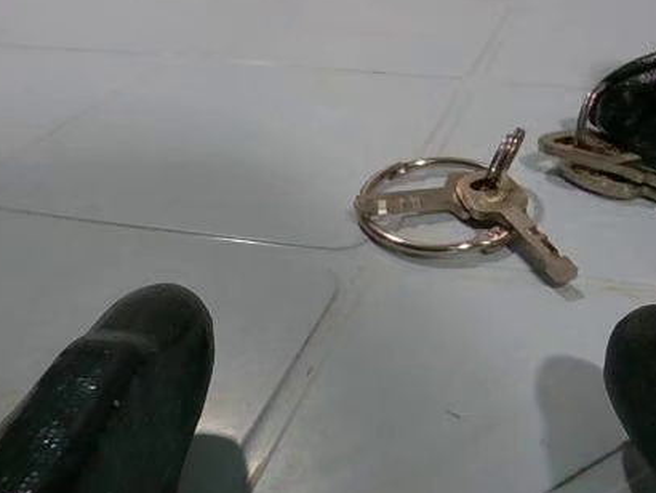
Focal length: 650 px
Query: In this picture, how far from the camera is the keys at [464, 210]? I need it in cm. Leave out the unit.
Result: 15.5
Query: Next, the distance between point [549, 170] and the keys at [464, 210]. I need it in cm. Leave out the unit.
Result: 3.3
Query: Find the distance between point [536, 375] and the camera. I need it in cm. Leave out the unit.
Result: 11.3
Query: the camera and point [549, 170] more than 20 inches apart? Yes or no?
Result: no
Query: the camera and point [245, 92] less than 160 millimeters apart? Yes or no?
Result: no
